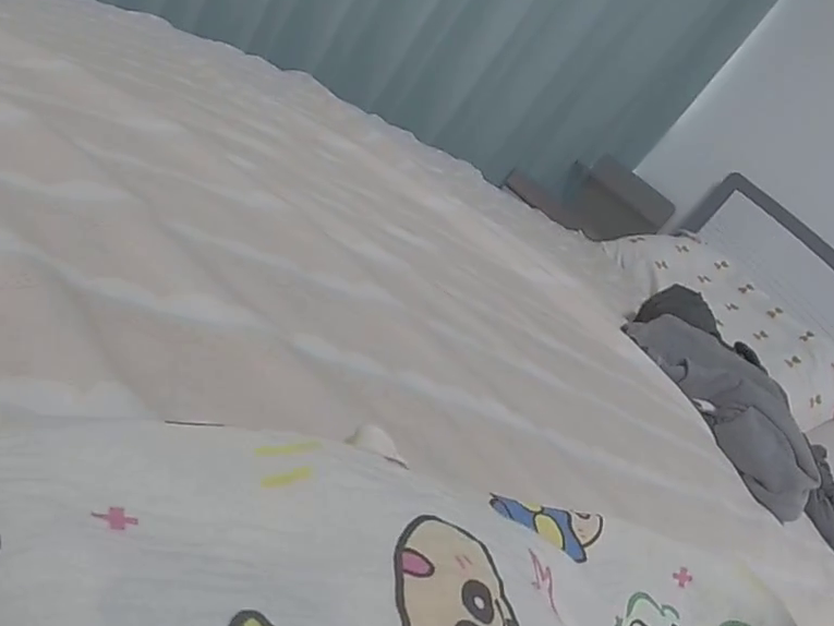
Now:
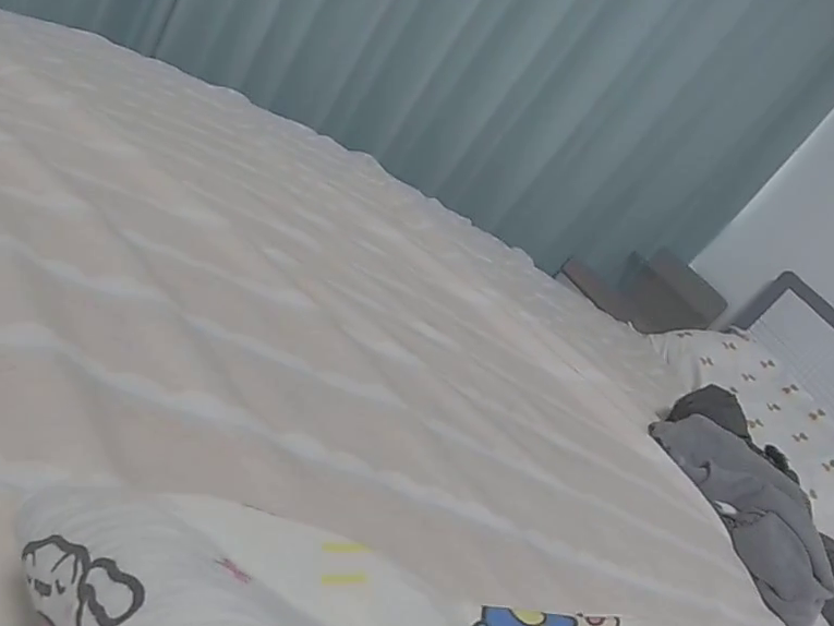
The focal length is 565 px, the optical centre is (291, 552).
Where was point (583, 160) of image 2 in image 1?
[521, 70]
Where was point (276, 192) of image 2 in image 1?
[222, 105]
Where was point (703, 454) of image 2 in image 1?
[679, 352]
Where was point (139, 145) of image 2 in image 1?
[72, 63]
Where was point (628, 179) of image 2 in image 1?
[566, 87]
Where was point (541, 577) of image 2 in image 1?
[566, 473]
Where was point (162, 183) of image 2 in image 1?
[106, 96]
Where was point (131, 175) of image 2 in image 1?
[70, 89]
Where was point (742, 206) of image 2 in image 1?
[683, 110]
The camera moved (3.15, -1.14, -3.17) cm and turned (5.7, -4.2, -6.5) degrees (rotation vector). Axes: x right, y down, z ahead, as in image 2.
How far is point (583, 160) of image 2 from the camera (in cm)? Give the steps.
Match in image 1: (521, 70)
Lens distortion: too large to triangulate
Depth ≈ 124.3 cm
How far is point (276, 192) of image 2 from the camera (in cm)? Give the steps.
Match in image 1: (222, 105)
Lens distortion: too large to triangulate
Depth ≈ 53.8 cm
